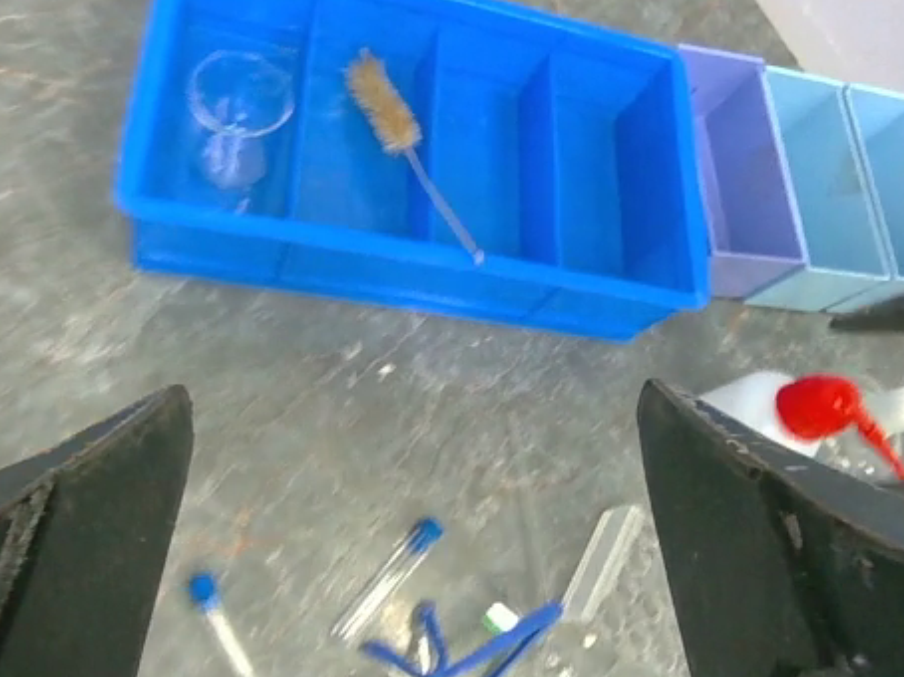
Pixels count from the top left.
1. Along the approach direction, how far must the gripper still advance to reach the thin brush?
332 mm.
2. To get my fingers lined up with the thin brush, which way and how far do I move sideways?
It's 17 mm to the left.
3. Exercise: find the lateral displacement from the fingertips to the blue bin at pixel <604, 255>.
It comes to 133 mm to the right.
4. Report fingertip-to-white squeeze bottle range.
About 335 mm.
